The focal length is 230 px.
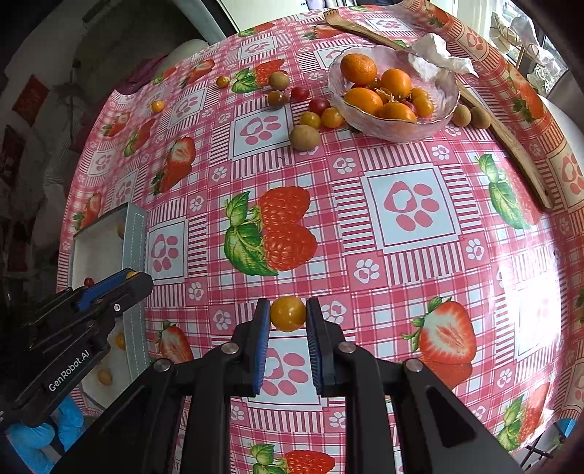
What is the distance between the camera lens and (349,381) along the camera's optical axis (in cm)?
6.3

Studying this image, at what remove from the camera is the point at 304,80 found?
22.8cm

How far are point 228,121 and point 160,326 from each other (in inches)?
10.33

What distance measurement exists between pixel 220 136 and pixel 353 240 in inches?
7.98

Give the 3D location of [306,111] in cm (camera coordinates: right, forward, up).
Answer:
(2.2, 21.5, 15.3)

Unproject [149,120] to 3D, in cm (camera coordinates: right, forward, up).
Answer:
(-27.2, 33.2, 25.6)

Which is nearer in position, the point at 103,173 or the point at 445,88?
the point at 445,88

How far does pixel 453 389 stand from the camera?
0.117 meters

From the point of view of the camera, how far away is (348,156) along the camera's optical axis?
0.616 feet

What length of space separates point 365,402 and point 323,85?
295 mm

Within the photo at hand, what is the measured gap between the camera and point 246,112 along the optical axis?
0.242 metres

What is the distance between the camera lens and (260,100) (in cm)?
24.1

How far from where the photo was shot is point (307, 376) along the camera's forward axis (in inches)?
6.28

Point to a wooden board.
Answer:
(511, 146)

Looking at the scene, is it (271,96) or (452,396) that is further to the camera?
(271,96)

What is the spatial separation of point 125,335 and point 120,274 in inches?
3.60

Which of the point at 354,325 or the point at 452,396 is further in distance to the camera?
the point at 354,325

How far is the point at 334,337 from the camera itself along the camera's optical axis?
0.276 feet
